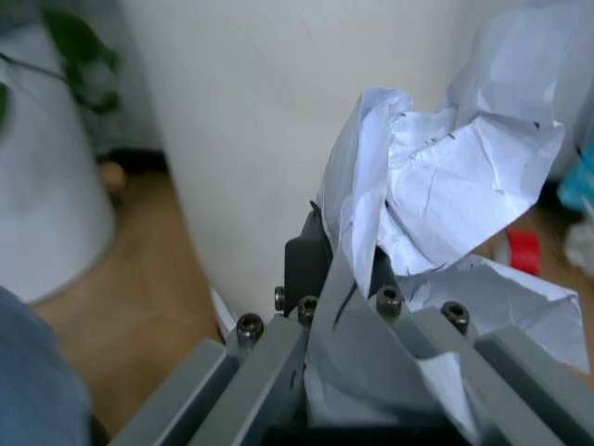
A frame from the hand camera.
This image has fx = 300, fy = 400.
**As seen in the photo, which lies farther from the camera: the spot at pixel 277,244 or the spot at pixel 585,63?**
the spot at pixel 585,63

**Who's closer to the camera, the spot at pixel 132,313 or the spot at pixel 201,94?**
the spot at pixel 201,94

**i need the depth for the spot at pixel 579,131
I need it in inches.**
27 inches

